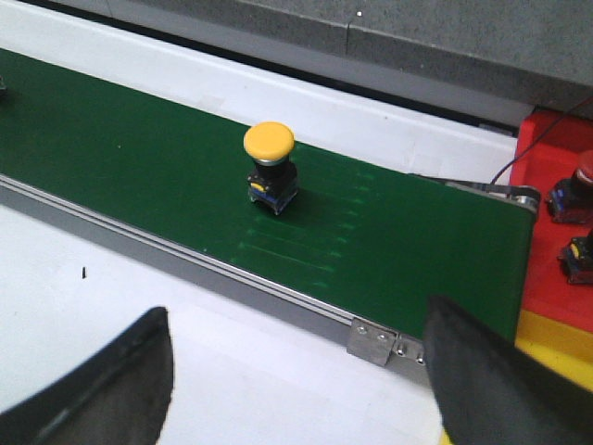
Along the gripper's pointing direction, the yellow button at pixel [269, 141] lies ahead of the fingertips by 22.7 cm.
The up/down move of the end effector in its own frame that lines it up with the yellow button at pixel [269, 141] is 0.3 cm up.
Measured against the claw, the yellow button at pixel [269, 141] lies left.
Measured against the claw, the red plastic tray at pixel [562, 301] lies right.
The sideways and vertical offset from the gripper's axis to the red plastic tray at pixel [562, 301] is 23.7 cm right and 15.0 cm down.
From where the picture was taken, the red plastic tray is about 41.4 cm away.
